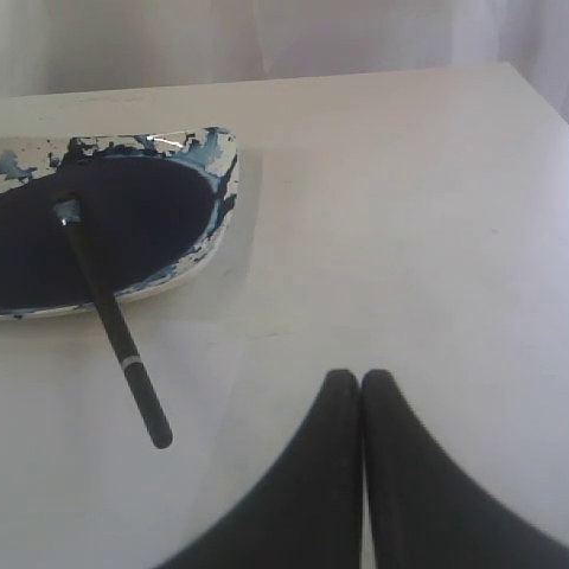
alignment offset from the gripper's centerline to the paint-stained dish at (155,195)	Left by 6.0 inches, down by 1.7 inches.
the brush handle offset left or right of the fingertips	Left by 8.2 inches.
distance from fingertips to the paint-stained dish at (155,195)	15.6 inches.
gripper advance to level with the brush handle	13.1 inches.
